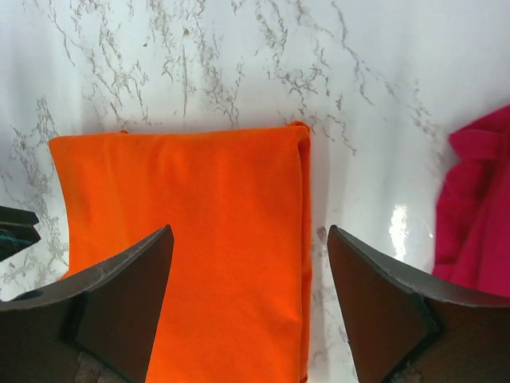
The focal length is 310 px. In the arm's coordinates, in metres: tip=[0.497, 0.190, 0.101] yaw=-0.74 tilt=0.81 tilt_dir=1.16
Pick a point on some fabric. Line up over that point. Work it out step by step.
Fabric: pixel (231, 191)
Where the gripper would land: (276, 216)
Gap right in the image ~ -0.029 m
Gap up in the image ~ 0.015 m
Image right, in the arm's axes = (cos(yaw), sin(yaw)) = (cos(-0.74), sin(-0.74)) = (0.738, -0.674)
Image up, in the arm's axes = (-sin(yaw), cos(yaw)) = (0.674, 0.738)
Move = gap right * image right + gap up * image up = -0.029 * (0.738, -0.674) + 0.015 * (0.674, 0.738) = (-0.011, 0.031) m
Goal = tip + move = (0.497, 0.190) + (-0.011, 0.031) = (0.486, 0.221) m
Distance to move = sqrt((-0.011)**2 + 0.031**2) = 0.033 m
Already lined up (within 0.02 m)? 0.033 >= 0.02, so no
